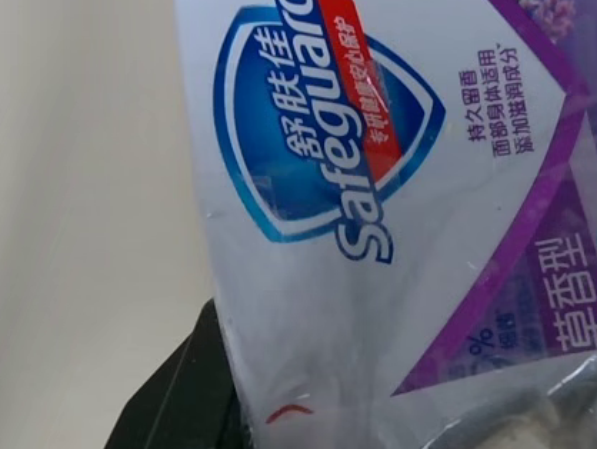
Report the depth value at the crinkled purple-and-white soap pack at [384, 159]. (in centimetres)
6.9
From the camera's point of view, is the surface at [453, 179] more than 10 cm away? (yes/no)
No.
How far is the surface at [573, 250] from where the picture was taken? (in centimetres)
6.3
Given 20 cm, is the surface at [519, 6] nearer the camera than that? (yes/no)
Yes.
